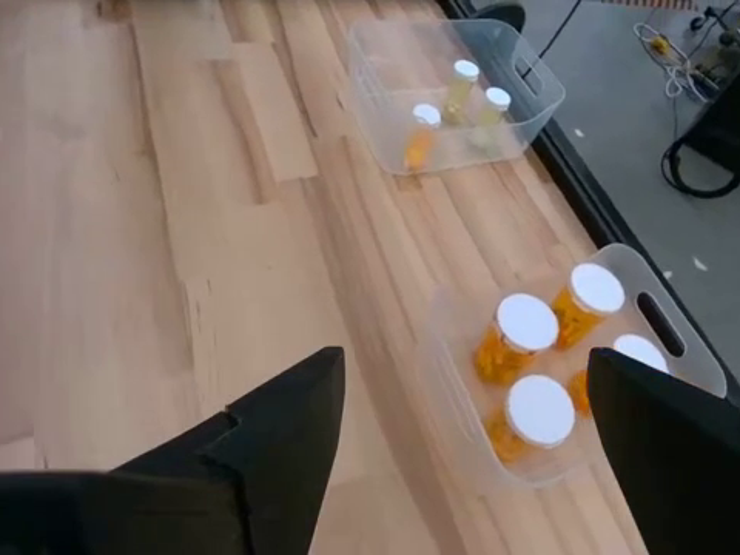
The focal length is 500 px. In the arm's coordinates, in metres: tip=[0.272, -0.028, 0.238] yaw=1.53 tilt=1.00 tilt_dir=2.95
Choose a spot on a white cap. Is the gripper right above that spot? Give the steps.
White cap: pixel (540, 409)
Spot straight below the gripper: (350, 543)
Error right in the image ≈ 0.108 m
Error up in the image ≈ 0.071 m
Image right, in the arm's axes = (cos(yaw), sin(yaw)) = (cos(1.53), sin(1.53)) = (0.041, 0.999)
Image up, in the arm's axes = (-sin(yaw), cos(yaw)) = (-0.999, 0.041)
Move = error right × image right + error up × image up = 0.108 × (0.041, 0.999) + 0.071 × (-0.999, 0.041) = (-0.067, 0.111) m
Target = tip + move = (0.272, -0.028) + (-0.067, 0.111) = (0.205, 0.083) m
Distance to move = √((-0.067)² + 0.111²) = 0.130 m
Lined up (within 0.02 m)? 0.130 ≥ 0.02, so no
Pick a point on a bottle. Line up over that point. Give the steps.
Bottle: pixel (523, 330)
Spot straight below the gripper: (350, 543)
Error right in the image ≈ 0.100 m
Error up in the image ≈ 0.124 m
Image right, in the arm's axes = (cos(yaw), sin(yaw)) = (cos(1.53), sin(1.53)) = (0.041, 0.999)
Image up, in the arm's axes = (-sin(yaw), cos(yaw)) = (-0.999, 0.041)
Move = error right × image right + error up × image up = 0.100 × (0.041, 0.999) + 0.124 × (-0.999, 0.041) = (-0.120, 0.105) m
Target = tip + move = (0.272, -0.028) + (-0.120, 0.105) = (0.152, 0.077) m
Distance to move = √((-0.120)² + 0.105²) = 0.159 m
Lined up before moving (within 0.02 m)? 0.159 ≥ 0.02, so no
